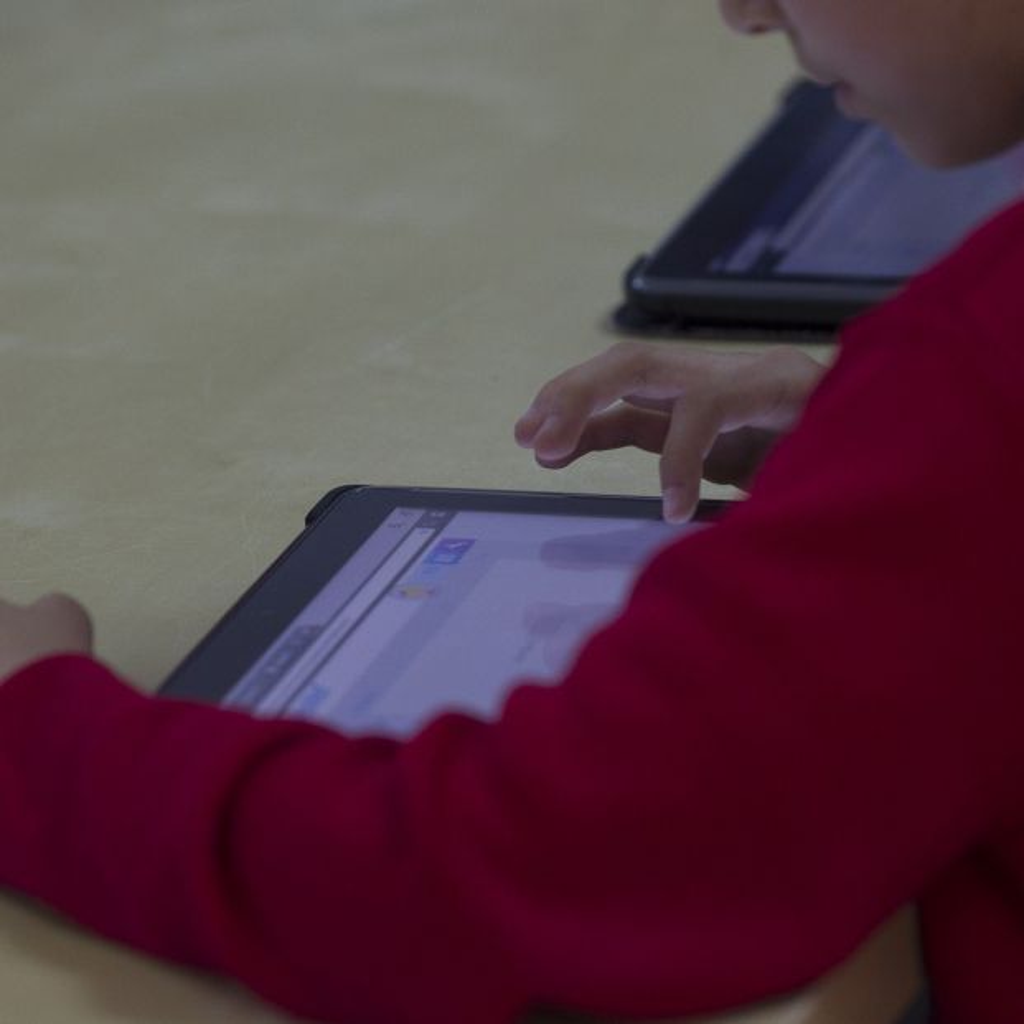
* **sensor-to-tablet near [424, 605] distance:** 1.084 m.
